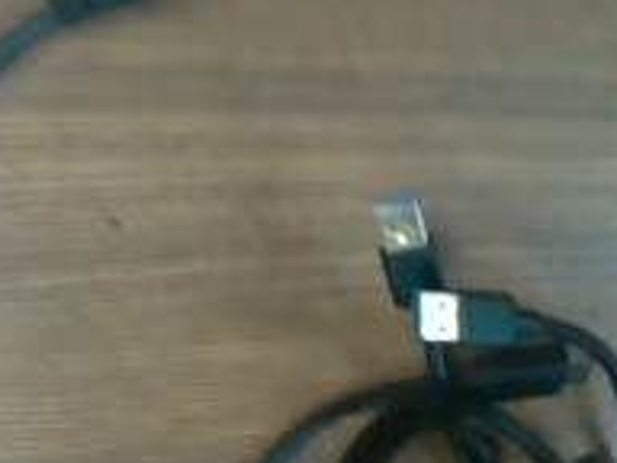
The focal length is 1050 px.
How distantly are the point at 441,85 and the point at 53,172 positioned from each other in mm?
118

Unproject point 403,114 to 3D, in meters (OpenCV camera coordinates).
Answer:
(0.029, -0.035, 0.318)

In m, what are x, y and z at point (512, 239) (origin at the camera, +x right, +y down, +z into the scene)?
(0.065, 0.003, 0.326)

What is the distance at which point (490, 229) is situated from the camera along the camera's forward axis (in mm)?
324

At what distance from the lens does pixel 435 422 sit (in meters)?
0.311

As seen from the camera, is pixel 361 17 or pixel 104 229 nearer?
pixel 104 229

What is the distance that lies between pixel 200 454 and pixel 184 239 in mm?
61

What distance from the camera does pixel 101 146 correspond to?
0.958 feet

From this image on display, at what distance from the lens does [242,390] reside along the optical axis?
0.299m

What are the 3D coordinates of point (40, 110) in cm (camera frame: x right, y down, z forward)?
(-7.1, -3.2, 28.8)

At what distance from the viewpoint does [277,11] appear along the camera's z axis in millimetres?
309

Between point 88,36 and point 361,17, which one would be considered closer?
point 88,36

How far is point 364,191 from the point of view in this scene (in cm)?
31.3

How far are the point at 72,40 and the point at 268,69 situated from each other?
0.055 meters

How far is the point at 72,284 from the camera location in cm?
28.7

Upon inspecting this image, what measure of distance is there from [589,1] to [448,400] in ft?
0.456

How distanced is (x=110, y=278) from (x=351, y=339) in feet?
0.235

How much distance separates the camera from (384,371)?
0.311m

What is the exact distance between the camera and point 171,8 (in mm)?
300

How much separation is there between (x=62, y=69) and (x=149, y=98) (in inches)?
0.94
